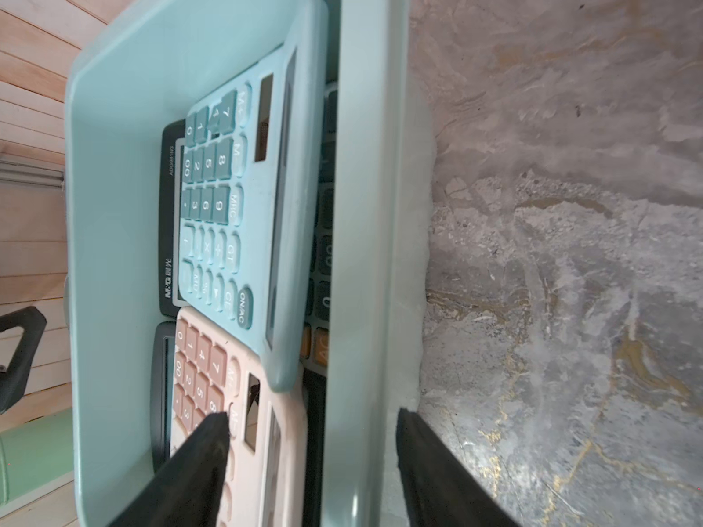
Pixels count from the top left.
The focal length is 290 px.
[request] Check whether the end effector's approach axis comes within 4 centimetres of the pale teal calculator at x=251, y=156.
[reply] No
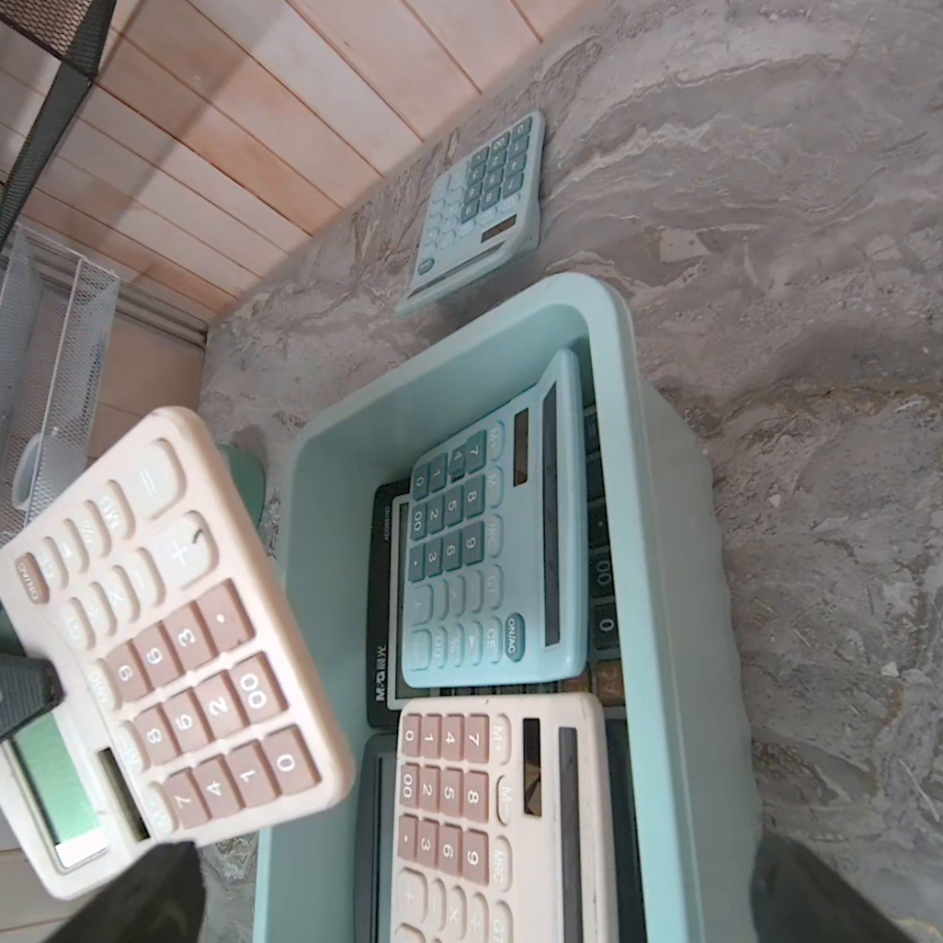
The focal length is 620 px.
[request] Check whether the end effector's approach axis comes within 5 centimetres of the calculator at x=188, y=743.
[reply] No
